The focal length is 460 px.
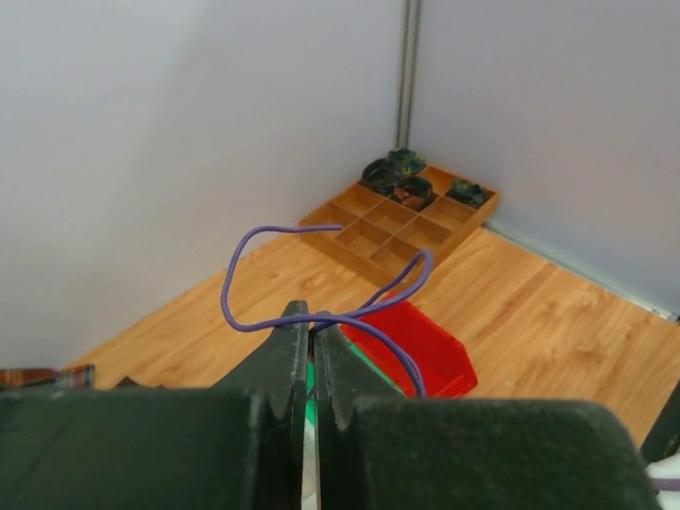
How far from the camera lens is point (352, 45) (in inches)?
34.10

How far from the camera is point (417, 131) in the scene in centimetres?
107.6

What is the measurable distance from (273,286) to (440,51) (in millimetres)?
575

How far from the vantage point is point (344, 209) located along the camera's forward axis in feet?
3.17

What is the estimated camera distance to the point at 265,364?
93 millimetres

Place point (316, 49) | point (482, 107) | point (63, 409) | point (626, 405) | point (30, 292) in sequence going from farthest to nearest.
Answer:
point (482, 107), point (316, 49), point (626, 405), point (30, 292), point (63, 409)

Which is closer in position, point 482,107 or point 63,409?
point 63,409

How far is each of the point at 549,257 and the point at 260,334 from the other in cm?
61.8

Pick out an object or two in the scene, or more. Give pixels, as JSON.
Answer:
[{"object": "single purple cable", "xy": [225, 294]}]

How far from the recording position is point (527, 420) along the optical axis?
0.03m

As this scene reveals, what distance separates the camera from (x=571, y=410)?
3.5 centimetres

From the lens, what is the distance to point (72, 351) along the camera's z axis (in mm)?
736

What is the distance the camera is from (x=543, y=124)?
86.2cm

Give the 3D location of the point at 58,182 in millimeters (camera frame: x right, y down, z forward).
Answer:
(-380, -99, 597)

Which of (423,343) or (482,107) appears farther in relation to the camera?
(482,107)

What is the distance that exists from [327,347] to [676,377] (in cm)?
81.1

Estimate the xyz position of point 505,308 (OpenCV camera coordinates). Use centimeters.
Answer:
(28.8, 9.4, 81.9)

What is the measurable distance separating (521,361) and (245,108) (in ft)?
1.99
